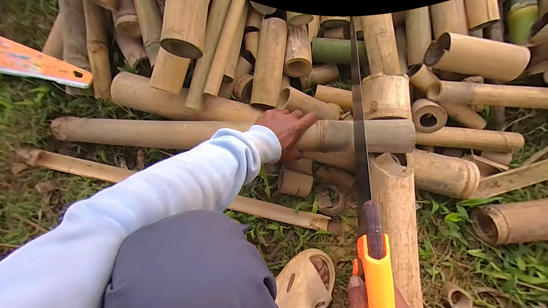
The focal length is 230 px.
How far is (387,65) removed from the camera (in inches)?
19.28

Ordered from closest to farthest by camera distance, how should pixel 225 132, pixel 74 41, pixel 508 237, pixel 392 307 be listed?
pixel 392 307
pixel 225 132
pixel 508 237
pixel 74 41

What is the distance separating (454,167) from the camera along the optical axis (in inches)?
19.78

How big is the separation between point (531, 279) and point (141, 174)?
0.778 m

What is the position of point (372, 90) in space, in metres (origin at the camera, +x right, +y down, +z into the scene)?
(0.194, -0.126, 0.454)

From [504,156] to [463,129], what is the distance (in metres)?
0.138

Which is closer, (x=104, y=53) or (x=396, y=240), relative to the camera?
(x=396, y=240)

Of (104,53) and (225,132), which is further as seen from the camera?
(104,53)

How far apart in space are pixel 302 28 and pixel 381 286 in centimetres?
53.1

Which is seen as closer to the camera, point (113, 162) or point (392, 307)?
point (392, 307)

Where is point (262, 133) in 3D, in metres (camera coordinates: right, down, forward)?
(-0.021, -0.035, 0.404)

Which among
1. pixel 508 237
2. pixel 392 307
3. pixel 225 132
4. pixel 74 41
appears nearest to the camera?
pixel 392 307

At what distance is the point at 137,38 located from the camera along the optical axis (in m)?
0.533

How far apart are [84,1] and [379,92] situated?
666 mm

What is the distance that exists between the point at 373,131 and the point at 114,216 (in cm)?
39.6

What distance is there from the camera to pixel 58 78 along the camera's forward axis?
538 millimetres

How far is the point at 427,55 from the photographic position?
529mm

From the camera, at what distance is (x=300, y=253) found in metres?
0.514

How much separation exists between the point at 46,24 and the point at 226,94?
0.564m

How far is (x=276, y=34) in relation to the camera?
1.649 feet

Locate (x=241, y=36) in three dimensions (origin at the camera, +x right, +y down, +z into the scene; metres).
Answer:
(-0.074, -0.270, 0.533)

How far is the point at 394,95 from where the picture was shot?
1.432 feet

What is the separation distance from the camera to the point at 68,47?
53.8 cm
